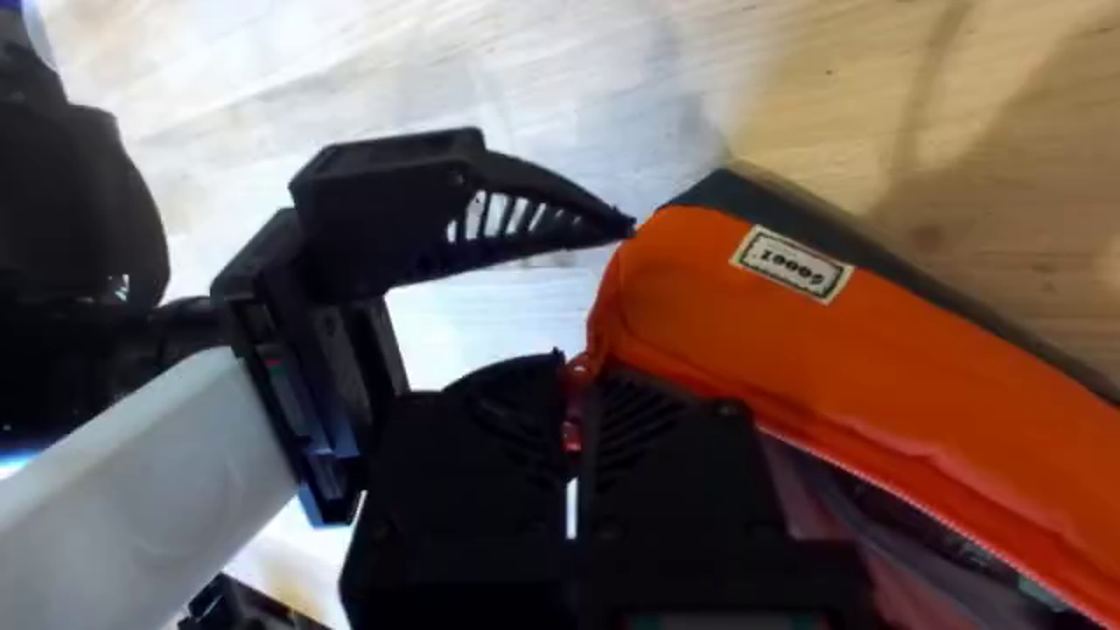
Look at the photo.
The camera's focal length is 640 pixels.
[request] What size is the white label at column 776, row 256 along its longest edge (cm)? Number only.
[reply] 3.8
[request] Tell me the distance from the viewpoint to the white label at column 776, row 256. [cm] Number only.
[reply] 22.7
